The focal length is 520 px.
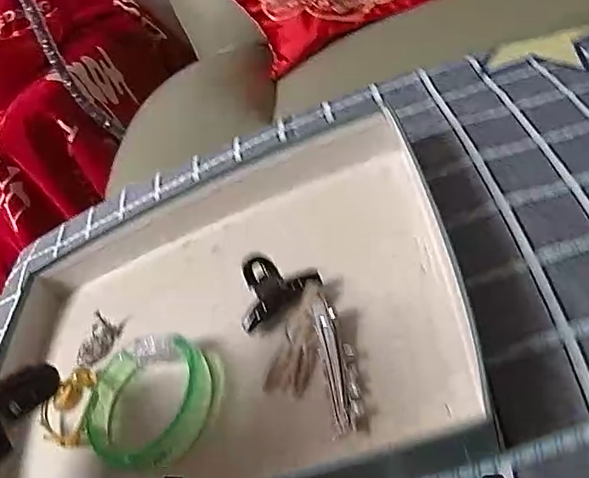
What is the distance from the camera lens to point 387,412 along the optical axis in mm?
194

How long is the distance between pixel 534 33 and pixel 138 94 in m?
0.927

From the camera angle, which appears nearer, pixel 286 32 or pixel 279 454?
pixel 279 454

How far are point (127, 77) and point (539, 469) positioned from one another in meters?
1.241

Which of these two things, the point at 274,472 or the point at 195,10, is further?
the point at 195,10

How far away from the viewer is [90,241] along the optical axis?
1.190 ft

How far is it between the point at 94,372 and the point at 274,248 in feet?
0.431

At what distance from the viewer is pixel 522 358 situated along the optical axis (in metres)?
0.186

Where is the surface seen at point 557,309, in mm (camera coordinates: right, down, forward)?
(108, 25, 194)

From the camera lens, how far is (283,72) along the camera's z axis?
2.669 ft

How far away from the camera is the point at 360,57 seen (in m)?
0.696

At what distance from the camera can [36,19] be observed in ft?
2.384

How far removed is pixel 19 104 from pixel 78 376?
2.455 feet

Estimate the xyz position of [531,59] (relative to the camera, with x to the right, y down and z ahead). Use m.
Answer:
(0.169, -0.142, 0.345)

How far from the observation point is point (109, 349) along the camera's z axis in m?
0.305

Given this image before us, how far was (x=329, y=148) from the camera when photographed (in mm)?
317

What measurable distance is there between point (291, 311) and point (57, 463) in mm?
163

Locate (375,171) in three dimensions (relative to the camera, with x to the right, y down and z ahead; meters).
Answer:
(0.048, -0.042, 0.313)

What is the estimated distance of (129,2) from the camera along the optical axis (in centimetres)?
134.9

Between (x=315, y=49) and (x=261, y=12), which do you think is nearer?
(x=315, y=49)

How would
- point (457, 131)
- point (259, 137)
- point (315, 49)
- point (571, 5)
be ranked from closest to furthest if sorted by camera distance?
point (457, 131), point (259, 137), point (571, 5), point (315, 49)

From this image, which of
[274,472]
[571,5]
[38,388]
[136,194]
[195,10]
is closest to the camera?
[274,472]

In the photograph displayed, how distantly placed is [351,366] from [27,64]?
104.9cm
